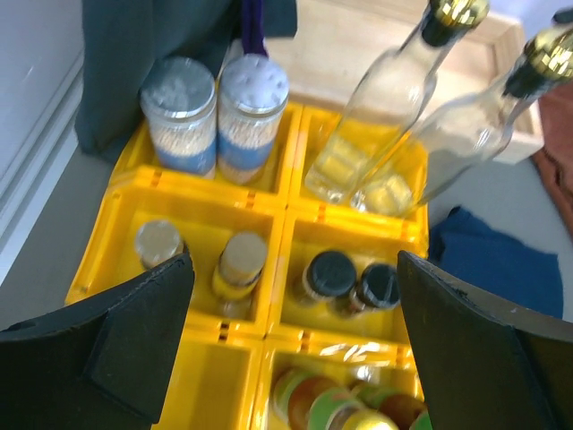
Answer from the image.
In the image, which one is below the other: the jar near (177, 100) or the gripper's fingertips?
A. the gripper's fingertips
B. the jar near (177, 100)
A.
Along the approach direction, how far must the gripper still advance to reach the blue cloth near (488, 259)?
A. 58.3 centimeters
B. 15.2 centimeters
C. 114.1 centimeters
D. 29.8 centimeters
B.
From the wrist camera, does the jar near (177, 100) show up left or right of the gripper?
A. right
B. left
B.
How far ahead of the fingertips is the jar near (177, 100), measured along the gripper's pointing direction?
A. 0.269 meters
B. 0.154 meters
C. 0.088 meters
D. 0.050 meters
B.
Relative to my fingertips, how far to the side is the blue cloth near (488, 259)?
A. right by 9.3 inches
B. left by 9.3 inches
A.
